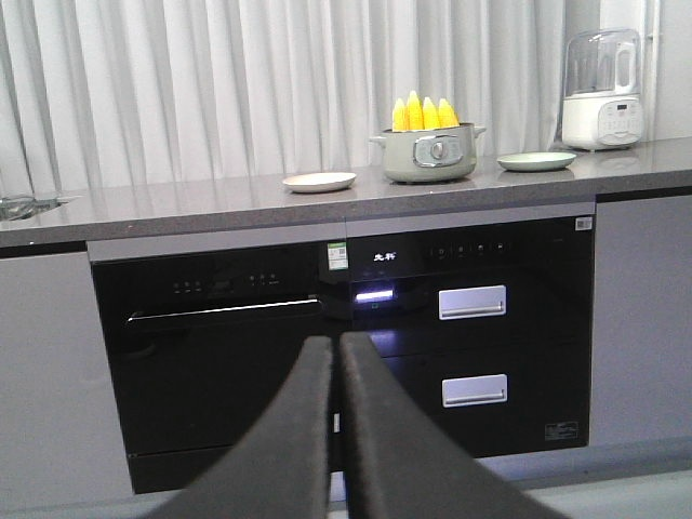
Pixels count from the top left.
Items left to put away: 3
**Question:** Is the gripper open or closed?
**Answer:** Closed or nearly closed

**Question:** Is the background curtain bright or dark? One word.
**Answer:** Bright

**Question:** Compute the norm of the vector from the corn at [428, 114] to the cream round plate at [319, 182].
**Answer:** Somewhere around 0.35 m.

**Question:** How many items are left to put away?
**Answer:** 3 items

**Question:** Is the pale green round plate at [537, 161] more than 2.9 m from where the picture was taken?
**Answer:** nope

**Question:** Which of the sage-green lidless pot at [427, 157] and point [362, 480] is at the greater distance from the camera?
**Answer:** The sage-green lidless pot at [427, 157] is more distant.

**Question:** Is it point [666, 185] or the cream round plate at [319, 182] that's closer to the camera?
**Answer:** The closer one is point [666, 185].

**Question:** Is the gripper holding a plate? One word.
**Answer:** No

